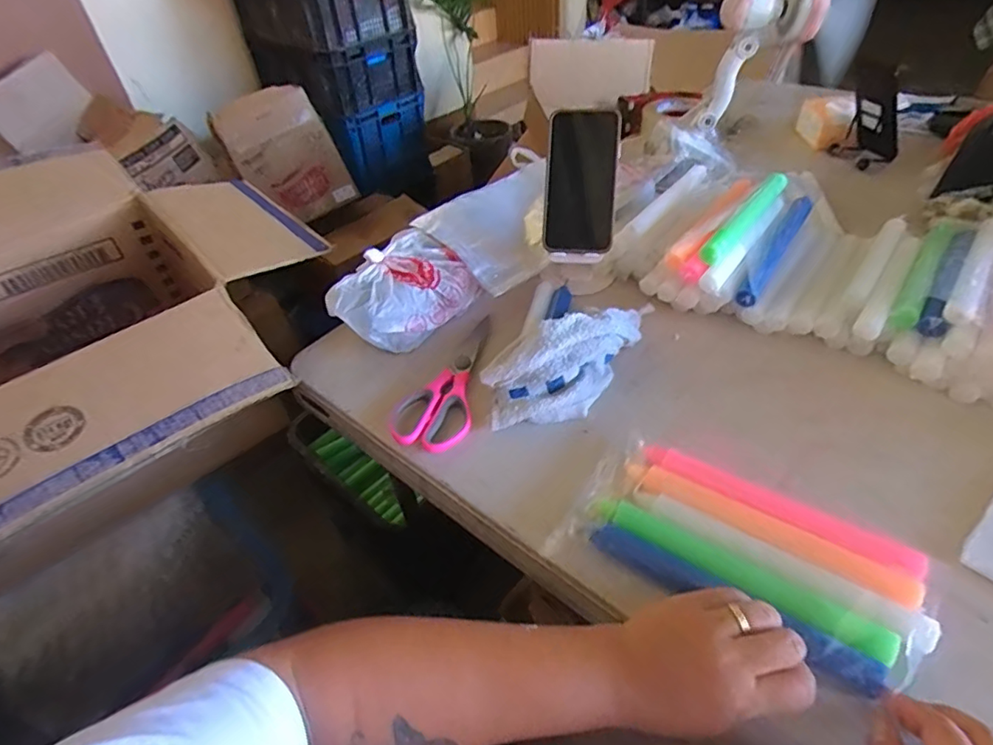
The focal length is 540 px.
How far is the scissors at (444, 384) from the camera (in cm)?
56.2
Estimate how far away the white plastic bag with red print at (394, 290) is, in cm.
61.5
